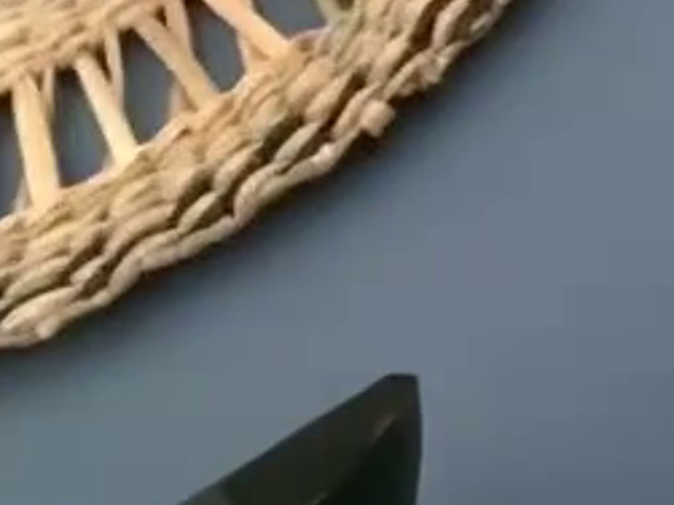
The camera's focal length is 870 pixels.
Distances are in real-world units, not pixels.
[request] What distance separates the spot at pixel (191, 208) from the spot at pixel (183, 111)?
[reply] 0.025 m
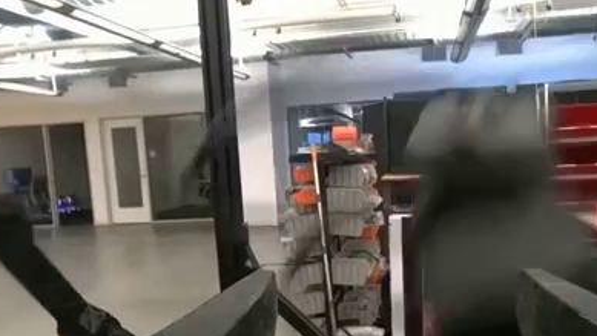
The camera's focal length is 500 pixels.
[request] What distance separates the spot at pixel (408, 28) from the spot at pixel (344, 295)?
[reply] 2.968 m
